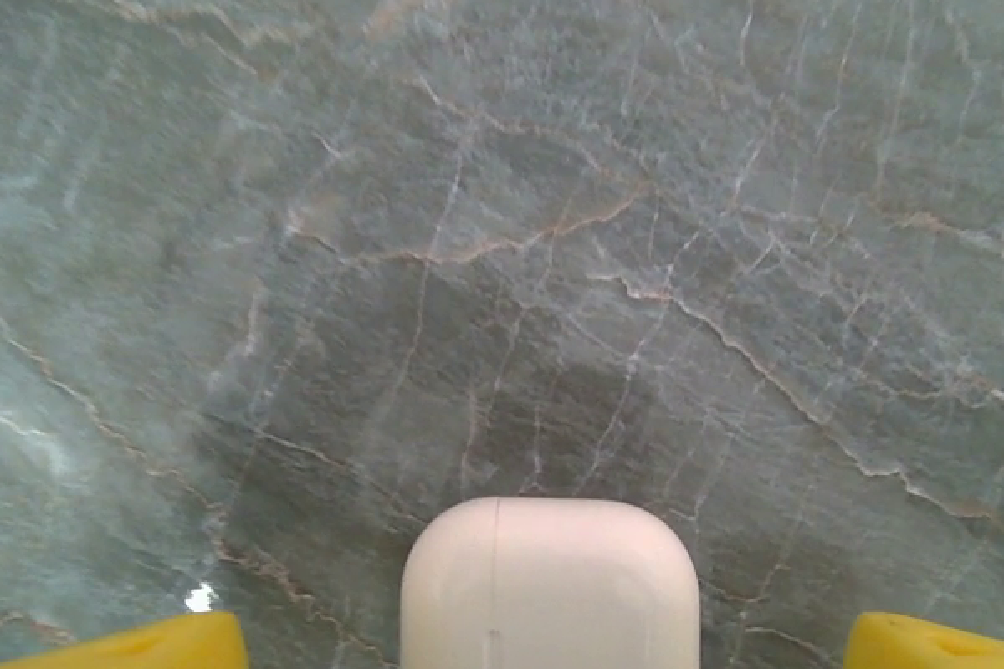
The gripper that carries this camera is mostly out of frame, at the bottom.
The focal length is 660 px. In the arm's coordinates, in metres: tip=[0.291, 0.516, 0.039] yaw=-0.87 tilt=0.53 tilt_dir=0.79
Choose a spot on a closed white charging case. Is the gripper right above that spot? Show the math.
Closed white charging case: pixel (549, 586)
Spot straight below the gripper: (544, 641)
Offset right in the picture: about 0.001 m
Offset up in the picture: about 0.009 m
Picture right, in the arm's axes = (cos(yaw), sin(yaw)) = (cos(-0.87), sin(-0.87)) = (0.645, -0.764)
Picture up, in the arm's axes = (-sin(yaw), cos(yaw)) = (0.764, 0.645)
Move = offset right * picture right + offset up * picture up = 0.001 * (0.645, -0.764) + 0.009 * (0.764, 0.645) = (0.008, 0.005) m
New position = tip + move = (0.291, 0.516) + (0.008, 0.005) = (0.299, 0.521) m
Length of the move = sqrt(0.008^2 + 0.005^2) = 0.009 m
Lined up (within 0.02 m)? 0.009 < 0.02, so yes
